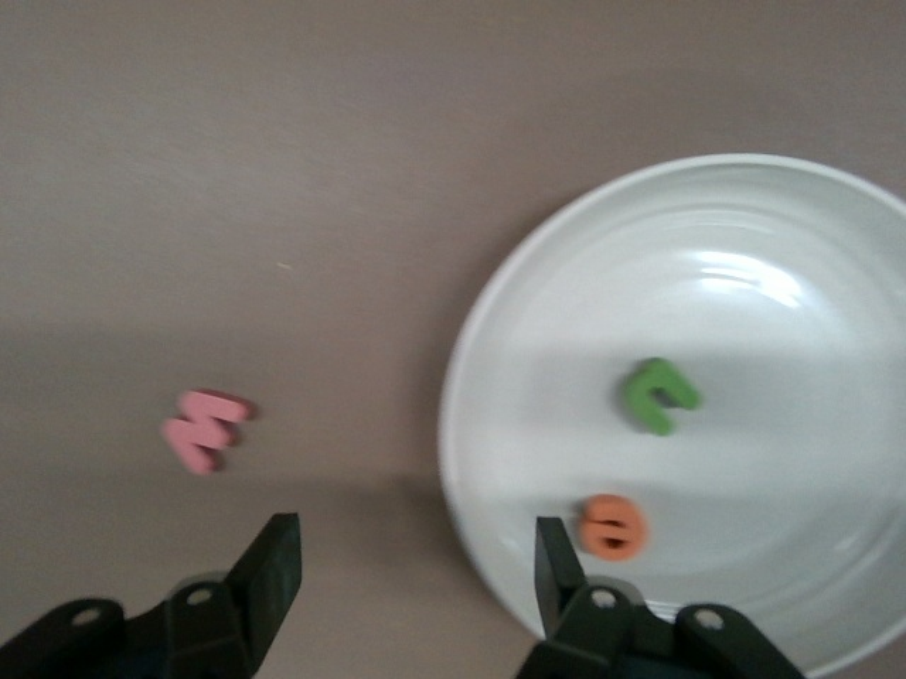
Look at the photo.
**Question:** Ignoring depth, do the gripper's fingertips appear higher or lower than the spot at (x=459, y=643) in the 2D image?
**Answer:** In the 2D image, the gripper's fingertips appear higher than the spot at (x=459, y=643).

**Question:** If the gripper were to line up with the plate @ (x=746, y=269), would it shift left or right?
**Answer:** Right, that's it.

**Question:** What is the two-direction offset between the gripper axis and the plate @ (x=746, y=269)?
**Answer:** Shift 11.9 cm right and 8.2 cm up.

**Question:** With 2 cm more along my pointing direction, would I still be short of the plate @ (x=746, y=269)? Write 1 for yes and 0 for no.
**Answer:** 1

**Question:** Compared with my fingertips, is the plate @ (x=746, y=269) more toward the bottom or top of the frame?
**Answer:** The plate @ (x=746, y=269) is nearer the top of the frame than the fingertips.

